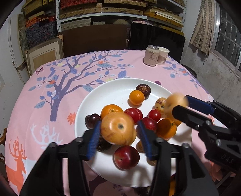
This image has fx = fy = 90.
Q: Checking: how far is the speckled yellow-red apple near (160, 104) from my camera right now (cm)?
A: 19.6 centimeters.
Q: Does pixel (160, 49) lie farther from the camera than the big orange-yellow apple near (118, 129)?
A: Yep.
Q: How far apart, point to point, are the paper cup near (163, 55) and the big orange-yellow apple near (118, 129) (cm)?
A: 42.8 centimeters.
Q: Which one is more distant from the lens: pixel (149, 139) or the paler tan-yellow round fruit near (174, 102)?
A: The paler tan-yellow round fruit near (174, 102).
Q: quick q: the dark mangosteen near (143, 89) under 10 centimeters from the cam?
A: Nope.
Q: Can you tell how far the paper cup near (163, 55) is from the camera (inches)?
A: 14.9 inches.
